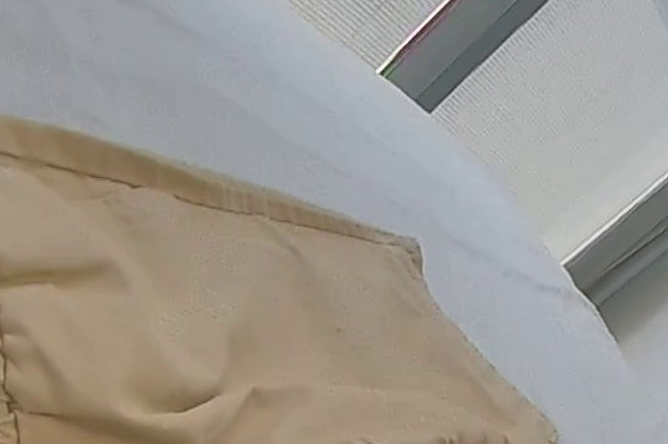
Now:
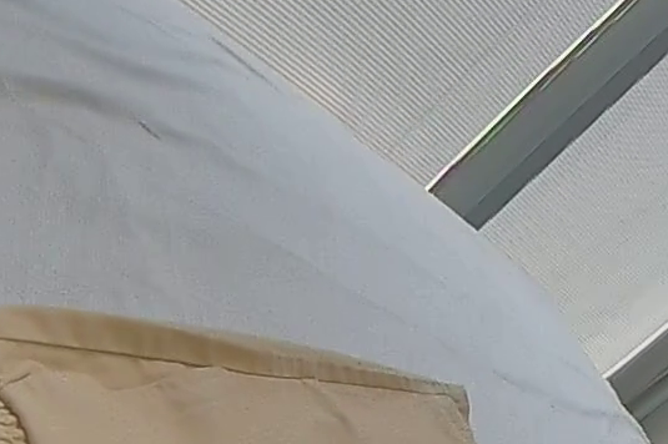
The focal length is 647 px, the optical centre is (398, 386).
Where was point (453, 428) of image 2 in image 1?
[406, 275]
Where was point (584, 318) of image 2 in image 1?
[538, 206]
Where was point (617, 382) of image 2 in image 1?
[572, 269]
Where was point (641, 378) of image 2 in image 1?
[596, 265]
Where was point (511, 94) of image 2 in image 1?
out of view
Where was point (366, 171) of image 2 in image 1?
[313, 47]
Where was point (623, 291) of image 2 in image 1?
[577, 178]
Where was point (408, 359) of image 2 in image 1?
[360, 214]
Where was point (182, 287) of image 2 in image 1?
[128, 126]
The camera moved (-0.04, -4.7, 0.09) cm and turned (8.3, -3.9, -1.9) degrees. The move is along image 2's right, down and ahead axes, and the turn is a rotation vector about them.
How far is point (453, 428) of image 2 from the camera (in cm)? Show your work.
In image 1: (406, 275)
Lens distortion: small
With the camera's turn undone = (406, 275) rotated by (-8.3, 3.9, 1.9) degrees = (452, 371)
Parallax in y = 371 − 428 = -57 px
Pixels from centre = 371 − 386 = -15 px
Depth = (focal length × move down − pixels from centre × move ahead) ÷ parallax = (647 × (-4.7) − (-15) × 0.09) ÷ (-57) = (-3040.9 − (-1.35)) ÷ (-57) = -3039.55 ÷ (-57) = 53.3 cm
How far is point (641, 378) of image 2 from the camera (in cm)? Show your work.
In image 1: (596, 265)
Lens distortion: too large to triangulate
Depth by eye ≈ 207.1 cm
